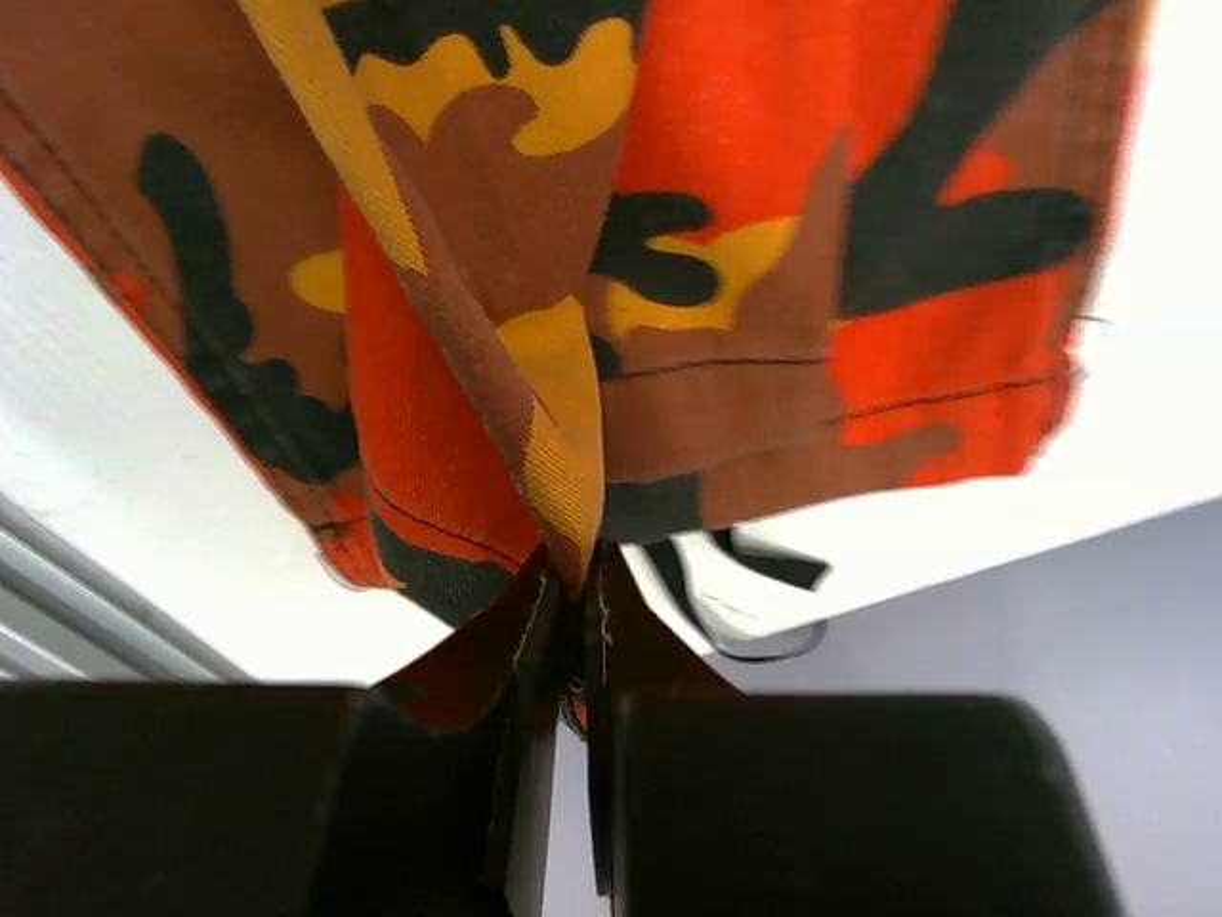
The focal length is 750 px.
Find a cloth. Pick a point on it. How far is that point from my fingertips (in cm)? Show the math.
Where the fingertips would meet: pixel (579, 553), depth ≈ 14.9 cm
Cloth: pixel (510, 276), depth ≈ 12.9 cm
Forward = object depth - fingertip depth = 12.9 - 14.9 = -2.0 cm
Right of the fingertips ≈ -1.1 cm
Down from the fingertips ≈ -5.0 cm
Straight-line distance = sqrt(forward^2 + right^2 + down^2) = sqrt((-2.0)^2 + (-1.1)^2 + (-5.0)^2) = 5.5 cm
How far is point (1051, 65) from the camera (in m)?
0.127
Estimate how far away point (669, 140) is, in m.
0.123
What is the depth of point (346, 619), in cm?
21.7
